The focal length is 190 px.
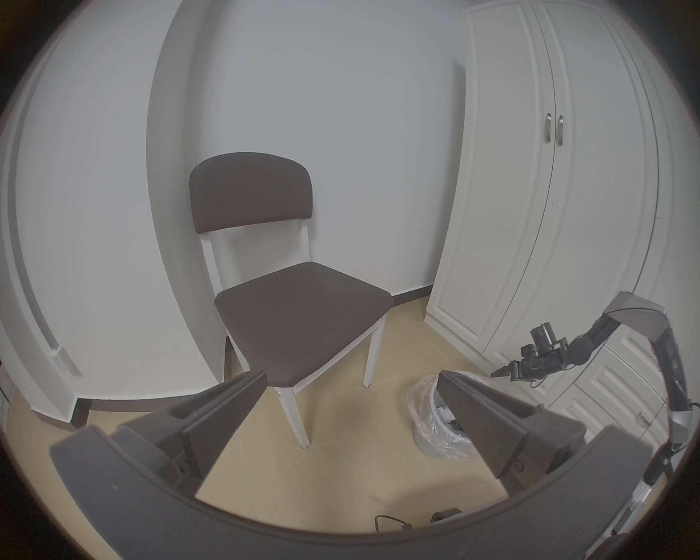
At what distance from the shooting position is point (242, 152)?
41.3 centimetres

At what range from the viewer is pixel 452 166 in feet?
3.080

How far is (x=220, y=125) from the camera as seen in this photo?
1.401 ft

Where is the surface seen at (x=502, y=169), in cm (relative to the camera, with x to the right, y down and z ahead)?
(58.8, -43.2, 53.3)

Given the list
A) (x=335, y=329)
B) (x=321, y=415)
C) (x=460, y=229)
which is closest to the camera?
(x=335, y=329)

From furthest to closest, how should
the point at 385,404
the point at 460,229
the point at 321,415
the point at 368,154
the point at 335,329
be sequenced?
the point at 460,229, the point at 368,154, the point at 385,404, the point at 321,415, the point at 335,329

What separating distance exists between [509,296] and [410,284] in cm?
66.2

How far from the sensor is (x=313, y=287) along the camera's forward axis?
52.6 cm

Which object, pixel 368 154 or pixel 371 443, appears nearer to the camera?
pixel 371 443

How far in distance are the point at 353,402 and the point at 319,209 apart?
0.770 meters

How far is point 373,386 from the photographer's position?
0.712 meters

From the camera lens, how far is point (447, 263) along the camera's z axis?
2.895 ft

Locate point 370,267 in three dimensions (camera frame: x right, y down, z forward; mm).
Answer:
(110, -76, 1001)

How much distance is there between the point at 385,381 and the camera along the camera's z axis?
73.6 cm

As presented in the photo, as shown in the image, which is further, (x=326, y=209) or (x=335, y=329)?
(x=326, y=209)

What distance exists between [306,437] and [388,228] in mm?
934

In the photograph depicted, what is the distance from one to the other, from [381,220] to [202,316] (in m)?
0.856

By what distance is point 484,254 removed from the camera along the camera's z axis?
697 mm

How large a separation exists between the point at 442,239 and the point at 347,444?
48.88 inches

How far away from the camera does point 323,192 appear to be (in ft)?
2.313

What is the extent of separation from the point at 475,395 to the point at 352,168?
0.825 m

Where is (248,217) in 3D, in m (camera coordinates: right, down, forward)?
(-0.285, -0.180, 0.477)

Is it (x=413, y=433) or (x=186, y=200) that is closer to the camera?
(x=186, y=200)
